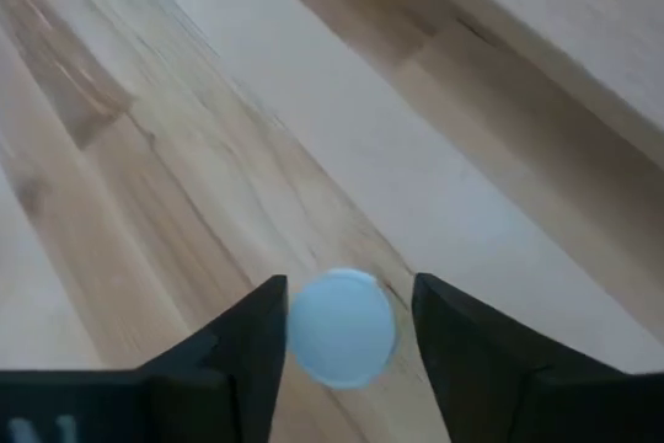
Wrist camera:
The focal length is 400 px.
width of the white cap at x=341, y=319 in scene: 0.024 m
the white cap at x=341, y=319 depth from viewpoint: 0.091 m
